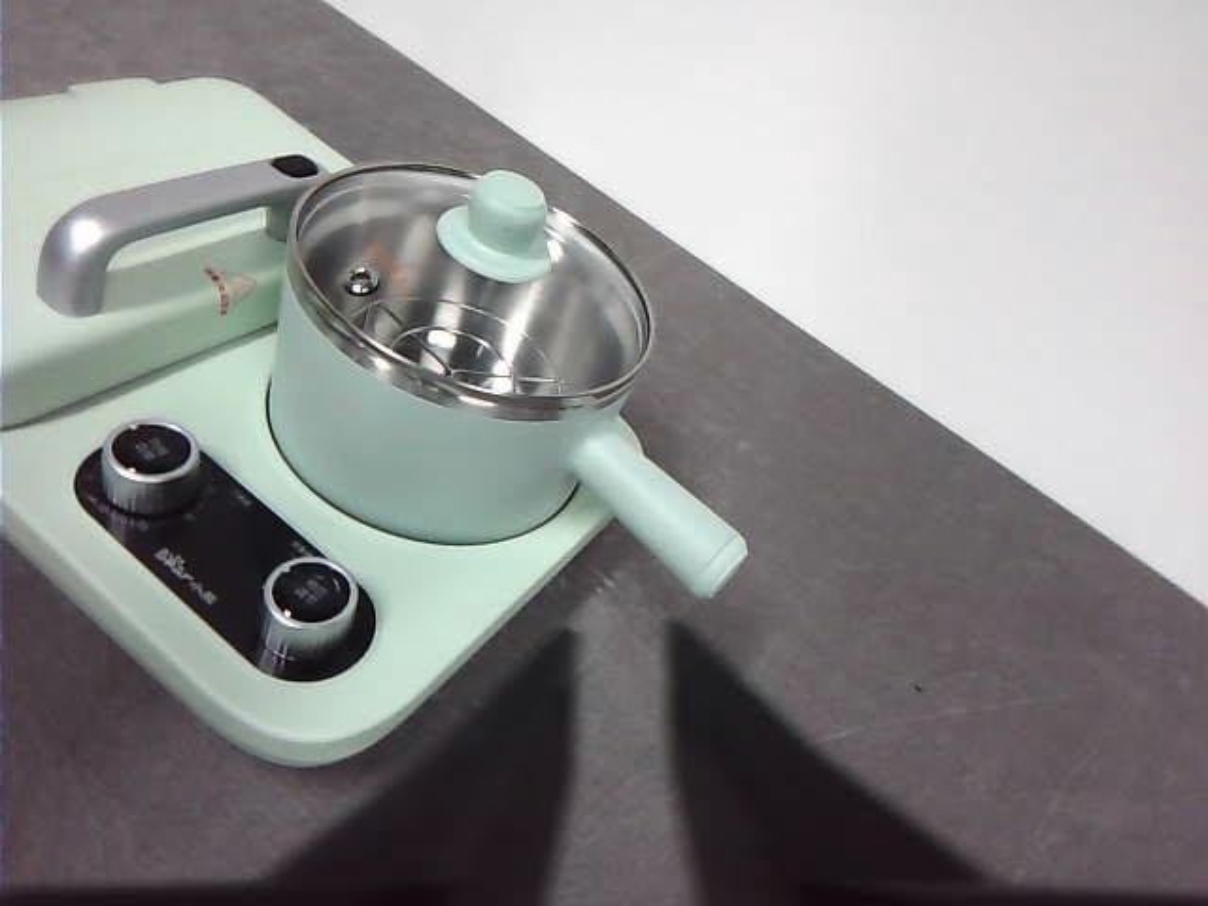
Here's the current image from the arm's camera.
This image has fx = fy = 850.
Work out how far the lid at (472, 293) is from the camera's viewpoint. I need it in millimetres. Roughly 405 mm from the viewpoint.
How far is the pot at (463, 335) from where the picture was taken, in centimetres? The camera is 41 cm from the pot at (463, 335).
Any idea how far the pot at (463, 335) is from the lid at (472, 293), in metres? About 0.02 m, straight-line.
